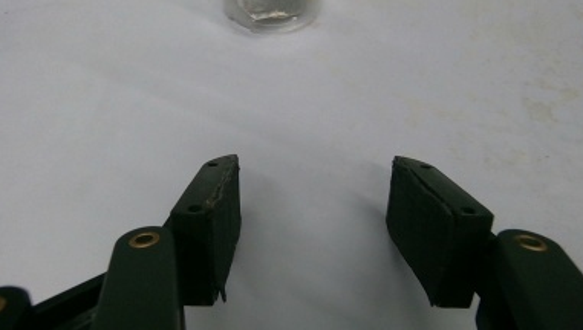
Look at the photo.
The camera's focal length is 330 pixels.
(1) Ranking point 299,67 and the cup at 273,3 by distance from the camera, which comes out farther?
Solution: cup at 273,3
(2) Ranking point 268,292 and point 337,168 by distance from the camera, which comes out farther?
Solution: point 337,168
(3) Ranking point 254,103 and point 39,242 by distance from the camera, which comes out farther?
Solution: point 254,103
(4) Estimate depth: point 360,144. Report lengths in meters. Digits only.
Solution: 0.125
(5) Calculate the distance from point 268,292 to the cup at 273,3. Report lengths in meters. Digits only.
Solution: 0.138
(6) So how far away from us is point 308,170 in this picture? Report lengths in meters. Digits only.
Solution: 0.119
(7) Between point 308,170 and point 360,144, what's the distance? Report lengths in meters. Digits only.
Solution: 0.023
